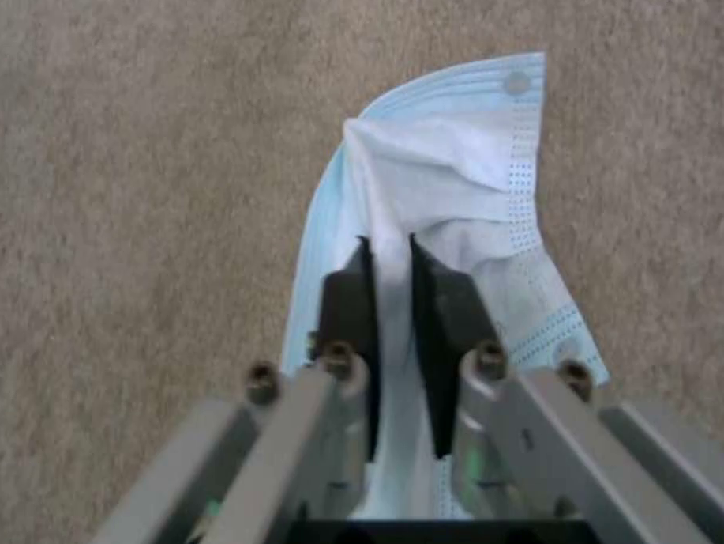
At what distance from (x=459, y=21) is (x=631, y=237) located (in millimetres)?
88

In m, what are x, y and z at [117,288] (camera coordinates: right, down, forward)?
(-0.121, 0.006, 0.188)

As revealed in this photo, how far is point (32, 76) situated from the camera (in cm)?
22.9

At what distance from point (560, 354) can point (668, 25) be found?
0.094 meters

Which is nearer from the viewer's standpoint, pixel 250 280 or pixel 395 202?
pixel 395 202

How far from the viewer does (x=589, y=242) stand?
13.1 cm

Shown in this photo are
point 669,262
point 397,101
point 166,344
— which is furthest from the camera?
point 166,344

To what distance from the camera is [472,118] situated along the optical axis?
137 millimetres

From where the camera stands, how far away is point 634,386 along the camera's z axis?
12.2 cm

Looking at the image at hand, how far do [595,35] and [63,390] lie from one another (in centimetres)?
26.2

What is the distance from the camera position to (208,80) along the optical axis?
18.9cm

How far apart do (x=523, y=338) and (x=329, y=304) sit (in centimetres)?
6.5

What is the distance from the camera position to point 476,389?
0.273 ft

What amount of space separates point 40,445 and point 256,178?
0.149 meters

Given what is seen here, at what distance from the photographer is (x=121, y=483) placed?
0.565 ft

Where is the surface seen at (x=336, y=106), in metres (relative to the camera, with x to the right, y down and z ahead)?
(-0.011, -0.054, 0.166)

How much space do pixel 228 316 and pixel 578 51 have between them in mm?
159

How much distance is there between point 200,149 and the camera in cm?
18.5

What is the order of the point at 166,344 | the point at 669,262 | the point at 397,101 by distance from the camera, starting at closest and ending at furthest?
the point at 669,262, the point at 397,101, the point at 166,344

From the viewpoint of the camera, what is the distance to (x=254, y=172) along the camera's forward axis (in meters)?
0.174

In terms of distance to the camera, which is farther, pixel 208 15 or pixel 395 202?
pixel 208 15

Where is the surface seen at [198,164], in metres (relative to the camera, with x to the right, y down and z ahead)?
(-0.079, -0.039, 0.184)

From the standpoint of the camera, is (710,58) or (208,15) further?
(208,15)
